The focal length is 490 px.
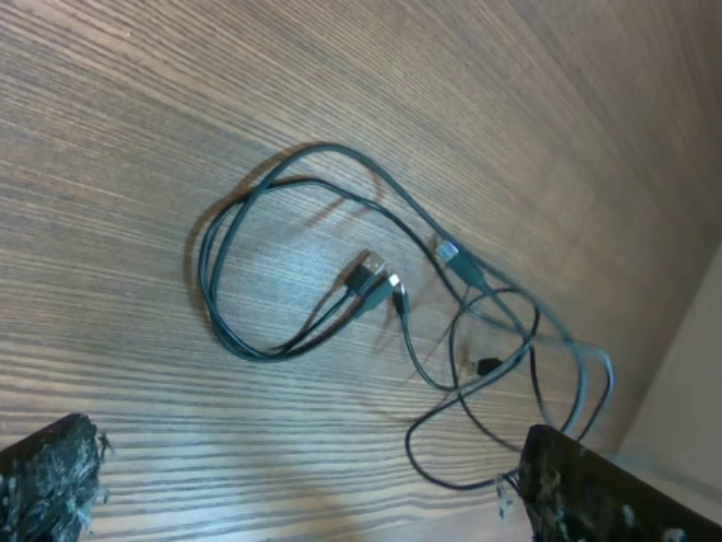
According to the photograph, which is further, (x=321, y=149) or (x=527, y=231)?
(x=527, y=231)

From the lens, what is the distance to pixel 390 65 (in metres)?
0.284

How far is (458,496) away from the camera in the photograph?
1.715ft

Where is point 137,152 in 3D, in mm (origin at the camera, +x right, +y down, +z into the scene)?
(-99, -52, 208)

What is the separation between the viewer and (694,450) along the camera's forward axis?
2.559ft

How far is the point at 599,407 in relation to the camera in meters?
0.710

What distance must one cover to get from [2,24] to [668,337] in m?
0.903

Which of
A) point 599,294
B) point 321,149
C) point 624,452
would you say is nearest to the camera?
point 321,149

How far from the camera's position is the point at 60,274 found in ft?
0.664

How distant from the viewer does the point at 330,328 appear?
0.320 m

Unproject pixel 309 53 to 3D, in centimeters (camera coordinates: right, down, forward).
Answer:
(-2.7, -11.1, 24.7)

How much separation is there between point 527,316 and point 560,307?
0.063 metres

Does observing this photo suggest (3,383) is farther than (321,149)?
No

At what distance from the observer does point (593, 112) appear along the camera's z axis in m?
0.443

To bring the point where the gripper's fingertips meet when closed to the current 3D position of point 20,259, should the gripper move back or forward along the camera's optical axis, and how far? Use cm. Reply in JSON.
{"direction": "forward", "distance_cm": 9.5}

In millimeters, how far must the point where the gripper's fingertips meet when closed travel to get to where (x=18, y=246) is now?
167

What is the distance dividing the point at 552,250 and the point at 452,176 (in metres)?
0.178

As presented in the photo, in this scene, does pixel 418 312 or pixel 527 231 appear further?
pixel 527 231

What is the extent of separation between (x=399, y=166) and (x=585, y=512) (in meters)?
0.259

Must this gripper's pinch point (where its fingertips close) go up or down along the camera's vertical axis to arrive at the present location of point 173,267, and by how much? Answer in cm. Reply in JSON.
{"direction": "up", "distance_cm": 3.6}

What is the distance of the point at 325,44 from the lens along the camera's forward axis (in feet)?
0.826

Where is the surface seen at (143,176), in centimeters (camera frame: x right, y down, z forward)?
(-9.9, -4.3, 21.3)

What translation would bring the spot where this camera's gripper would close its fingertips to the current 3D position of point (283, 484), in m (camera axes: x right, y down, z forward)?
(-0.045, 0.117, 0.246)

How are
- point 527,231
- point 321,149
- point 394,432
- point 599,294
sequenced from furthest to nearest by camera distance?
point 599,294
point 527,231
point 394,432
point 321,149

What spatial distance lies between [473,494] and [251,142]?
467mm

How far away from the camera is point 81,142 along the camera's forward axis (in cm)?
19.2

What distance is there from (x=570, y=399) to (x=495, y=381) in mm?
200
